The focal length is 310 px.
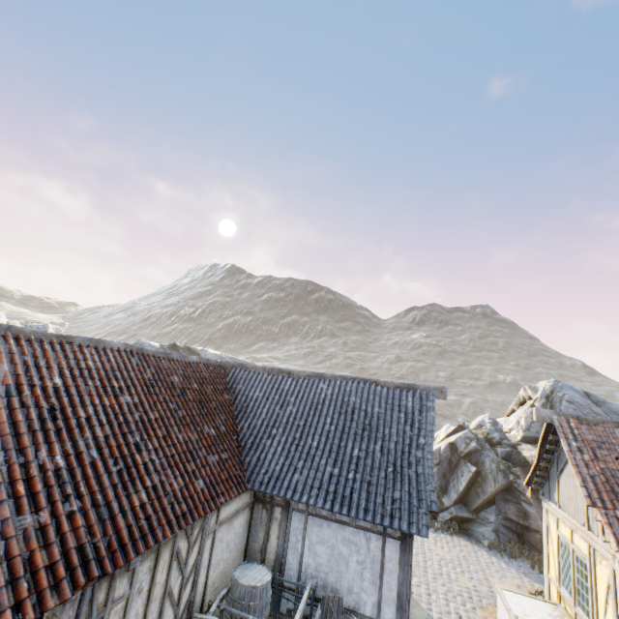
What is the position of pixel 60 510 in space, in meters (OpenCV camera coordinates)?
(-3.34, 2.69, 4.14)

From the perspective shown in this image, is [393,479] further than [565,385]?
No

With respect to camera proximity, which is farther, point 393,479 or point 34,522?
point 393,479

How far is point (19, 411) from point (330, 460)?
21.2 ft

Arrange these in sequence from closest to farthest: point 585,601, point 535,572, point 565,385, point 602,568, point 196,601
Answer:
1. point 196,601
2. point 602,568
3. point 585,601
4. point 535,572
5. point 565,385

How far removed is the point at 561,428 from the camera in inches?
337

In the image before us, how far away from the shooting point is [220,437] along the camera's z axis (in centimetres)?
827

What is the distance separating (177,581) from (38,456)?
138 inches

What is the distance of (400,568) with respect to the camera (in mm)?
7199

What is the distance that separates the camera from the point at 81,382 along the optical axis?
592 centimetres

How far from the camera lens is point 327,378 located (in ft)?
33.8

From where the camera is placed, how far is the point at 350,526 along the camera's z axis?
304 inches

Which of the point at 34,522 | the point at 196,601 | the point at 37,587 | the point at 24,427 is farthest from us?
the point at 196,601

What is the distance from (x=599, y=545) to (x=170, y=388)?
10846 millimetres

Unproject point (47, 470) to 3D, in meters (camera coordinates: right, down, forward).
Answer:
(-3.68, 2.27, 4.36)

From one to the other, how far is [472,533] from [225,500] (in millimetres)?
12785

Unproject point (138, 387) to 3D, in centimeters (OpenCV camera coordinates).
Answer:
(-386, 176, 700)

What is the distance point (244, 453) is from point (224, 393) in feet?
7.33

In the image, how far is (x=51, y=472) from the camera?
14.4 feet

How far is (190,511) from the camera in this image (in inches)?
231

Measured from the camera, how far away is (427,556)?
456 inches

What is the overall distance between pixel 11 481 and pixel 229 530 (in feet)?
16.3

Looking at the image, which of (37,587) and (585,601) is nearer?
(37,587)
